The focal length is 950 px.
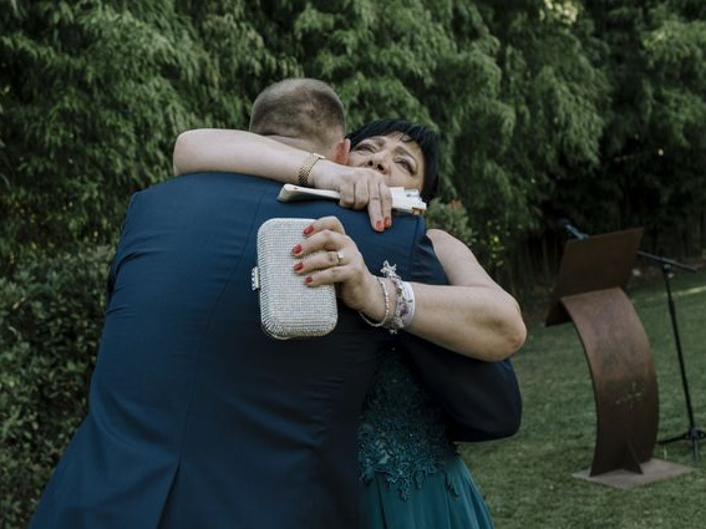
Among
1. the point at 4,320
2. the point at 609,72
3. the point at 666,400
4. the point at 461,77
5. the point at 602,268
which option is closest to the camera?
the point at 4,320

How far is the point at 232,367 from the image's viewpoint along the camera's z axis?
1.67 m

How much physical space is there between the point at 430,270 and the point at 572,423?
257 inches

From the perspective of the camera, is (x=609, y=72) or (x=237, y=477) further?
(x=609, y=72)

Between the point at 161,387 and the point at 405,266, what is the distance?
1.66 ft

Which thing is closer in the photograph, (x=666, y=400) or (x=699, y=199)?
(x=666, y=400)

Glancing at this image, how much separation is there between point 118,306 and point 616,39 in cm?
1915

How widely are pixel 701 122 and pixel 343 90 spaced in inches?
410

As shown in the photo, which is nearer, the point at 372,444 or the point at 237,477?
the point at 237,477

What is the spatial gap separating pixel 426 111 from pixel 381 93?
28.5 inches

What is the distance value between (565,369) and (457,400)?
9.26 metres

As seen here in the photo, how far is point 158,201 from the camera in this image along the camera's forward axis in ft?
6.13

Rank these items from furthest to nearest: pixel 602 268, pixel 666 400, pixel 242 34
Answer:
1. pixel 242 34
2. pixel 666 400
3. pixel 602 268

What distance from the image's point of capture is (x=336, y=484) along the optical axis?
1.76m

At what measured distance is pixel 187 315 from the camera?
170cm

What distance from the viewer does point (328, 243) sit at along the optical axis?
1.57 meters

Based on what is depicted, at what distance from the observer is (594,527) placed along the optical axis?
17.7 ft

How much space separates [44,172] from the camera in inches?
334

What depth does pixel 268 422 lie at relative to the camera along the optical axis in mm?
1666

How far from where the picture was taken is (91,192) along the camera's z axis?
8292 millimetres

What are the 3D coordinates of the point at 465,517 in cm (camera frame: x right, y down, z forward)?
(26, 58, 218)

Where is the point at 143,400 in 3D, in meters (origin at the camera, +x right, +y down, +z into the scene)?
(-0.37, 0.24, 1.69)

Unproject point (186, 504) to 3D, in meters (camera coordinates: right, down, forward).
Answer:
(-0.29, 0.41, 1.64)
